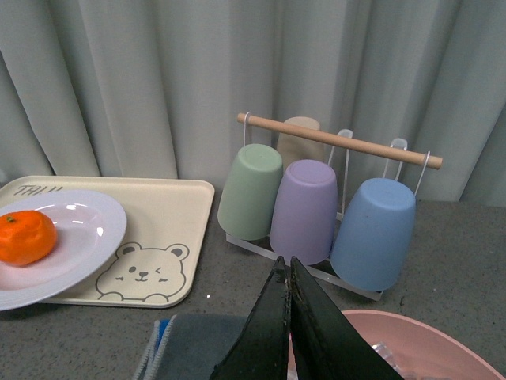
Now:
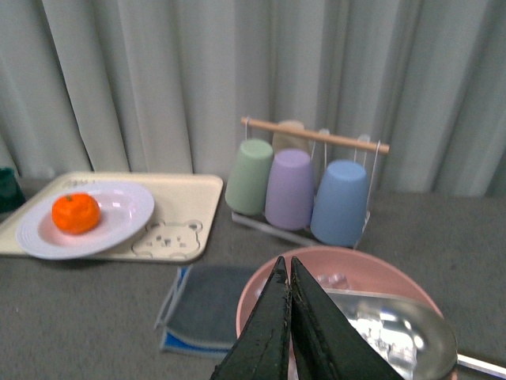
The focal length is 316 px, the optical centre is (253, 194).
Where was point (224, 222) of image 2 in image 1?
[216, 244]
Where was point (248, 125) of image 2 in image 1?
[247, 123]
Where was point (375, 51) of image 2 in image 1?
[412, 27]
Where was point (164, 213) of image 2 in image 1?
[140, 232]
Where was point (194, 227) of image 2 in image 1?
[179, 253]
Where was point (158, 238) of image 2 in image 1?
[131, 270]
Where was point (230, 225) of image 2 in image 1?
[224, 248]
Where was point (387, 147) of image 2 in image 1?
[439, 159]
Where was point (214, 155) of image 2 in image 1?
[203, 156]
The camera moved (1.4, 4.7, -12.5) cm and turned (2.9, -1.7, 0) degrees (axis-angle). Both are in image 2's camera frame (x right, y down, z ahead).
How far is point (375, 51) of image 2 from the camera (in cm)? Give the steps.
Same point in image 1: (412, 27)
Lens distortion: small
Without the rotation = (412, 27) rotated by (-2.9, 1.7, 0) degrees = (420, 45)
Disparity in x = 420 - 375 = 45 px
Pixels from centre = 420 - 253 = 167 px
Depth = (focal length * move right - pixels from centre * move ahead) / disparity = (316 * 1.4 - 167 * (-12.5)) / 45 = (442.4 - (-2087.5)) / 45 = 2529.9 / 45 = 56.2 cm
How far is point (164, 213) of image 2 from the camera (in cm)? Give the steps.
Same point in image 1: (140, 232)
Lens distortion: small
Without the rotation = (140, 232) rotated by (-2.9, 1.7, 0) degrees = (150, 248)
Disparity in y = 248 - 213 = 35 px
Pixels from centre = 248 - 194 = 54 px
Depth = (focal length * move down - pixels from centre * move ahead) / disparity = (316 * 4.7 - 54 * (-12.5)) / 35 = (1485.2 - (-675)) / 35 = 2160.2 / 35 = 61.7 cm
